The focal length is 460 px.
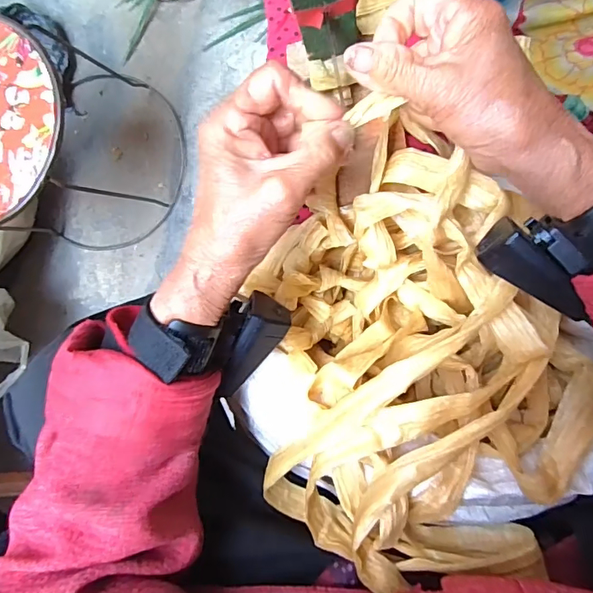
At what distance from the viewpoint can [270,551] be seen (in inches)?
14.23

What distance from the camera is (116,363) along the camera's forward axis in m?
0.26

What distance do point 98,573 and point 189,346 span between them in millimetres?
126

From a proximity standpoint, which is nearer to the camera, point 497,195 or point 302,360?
point 497,195

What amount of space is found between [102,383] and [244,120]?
0.16 meters

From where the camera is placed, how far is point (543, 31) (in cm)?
49.1

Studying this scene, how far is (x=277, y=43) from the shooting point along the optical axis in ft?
1.14

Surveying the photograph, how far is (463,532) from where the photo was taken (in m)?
0.36

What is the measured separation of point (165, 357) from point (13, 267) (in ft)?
2.57

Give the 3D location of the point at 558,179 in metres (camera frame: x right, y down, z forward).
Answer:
(0.127, -0.058, 0.219)

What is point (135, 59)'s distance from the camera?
0.84 m

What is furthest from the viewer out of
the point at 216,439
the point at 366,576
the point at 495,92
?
the point at 216,439

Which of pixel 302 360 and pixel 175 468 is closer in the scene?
pixel 175 468

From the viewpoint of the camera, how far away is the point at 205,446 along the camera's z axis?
357mm

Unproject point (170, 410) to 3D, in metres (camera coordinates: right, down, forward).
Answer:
(-0.071, 0.062, 0.266)

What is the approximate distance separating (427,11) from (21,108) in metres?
0.55

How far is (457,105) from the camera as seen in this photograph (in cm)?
21.4

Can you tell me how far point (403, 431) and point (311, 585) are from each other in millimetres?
135

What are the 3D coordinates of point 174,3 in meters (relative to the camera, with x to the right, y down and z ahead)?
(-0.232, -0.557, 0.807)

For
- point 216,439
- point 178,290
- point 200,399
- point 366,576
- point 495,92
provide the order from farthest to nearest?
point 216,439
point 366,576
point 200,399
point 178,290
point 495,92

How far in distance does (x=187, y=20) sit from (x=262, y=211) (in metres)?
0.77

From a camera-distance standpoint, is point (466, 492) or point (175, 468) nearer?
point (175, 468)

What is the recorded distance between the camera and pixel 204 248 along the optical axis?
240 millimetres
